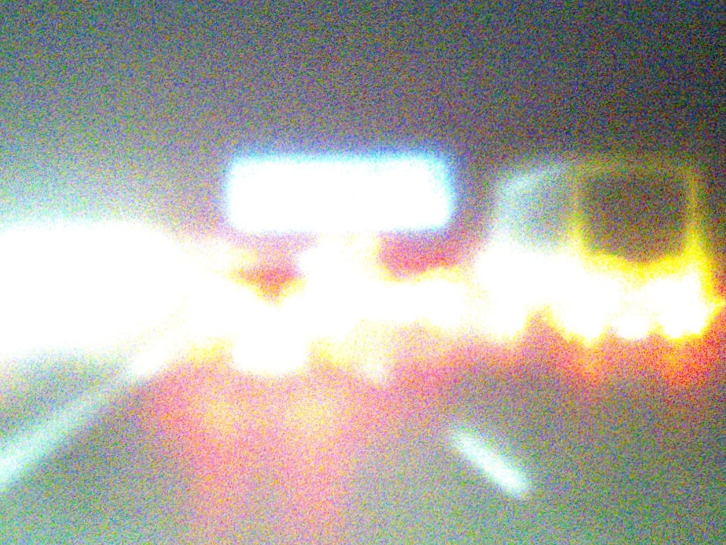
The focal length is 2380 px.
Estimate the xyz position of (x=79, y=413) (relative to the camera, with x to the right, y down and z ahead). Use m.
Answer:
(-3.05, 1.51, 25.59)

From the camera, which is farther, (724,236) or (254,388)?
(724,236)

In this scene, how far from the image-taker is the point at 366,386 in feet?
94.7

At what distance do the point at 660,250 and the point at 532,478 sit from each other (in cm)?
3058

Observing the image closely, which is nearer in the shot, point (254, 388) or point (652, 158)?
point (254, 388)

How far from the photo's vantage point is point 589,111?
4781 centimetres

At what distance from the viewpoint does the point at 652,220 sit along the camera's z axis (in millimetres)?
47865

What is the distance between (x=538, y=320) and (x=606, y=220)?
10.8 metres

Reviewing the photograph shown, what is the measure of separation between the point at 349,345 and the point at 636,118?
795 inches

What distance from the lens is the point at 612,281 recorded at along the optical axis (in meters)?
47.8

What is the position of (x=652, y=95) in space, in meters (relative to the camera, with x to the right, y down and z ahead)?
(5.78, -3.50, 47.69)

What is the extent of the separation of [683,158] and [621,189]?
1409 millimetres

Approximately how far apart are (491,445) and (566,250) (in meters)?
27.1

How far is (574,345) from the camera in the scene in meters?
47.7

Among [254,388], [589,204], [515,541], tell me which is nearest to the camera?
[515,541]

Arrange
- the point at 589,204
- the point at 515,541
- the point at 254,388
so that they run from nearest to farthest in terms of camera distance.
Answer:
the point at 515,541 → the point at 254,388 → the point at 589,204

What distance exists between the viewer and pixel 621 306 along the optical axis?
47.8 m

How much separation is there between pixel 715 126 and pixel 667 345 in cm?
446

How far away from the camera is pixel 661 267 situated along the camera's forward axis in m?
47.8

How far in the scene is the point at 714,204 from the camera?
157ft

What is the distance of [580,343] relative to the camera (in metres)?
47.9

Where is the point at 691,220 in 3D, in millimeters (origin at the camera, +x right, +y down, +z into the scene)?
(6574, -1038, 47856)
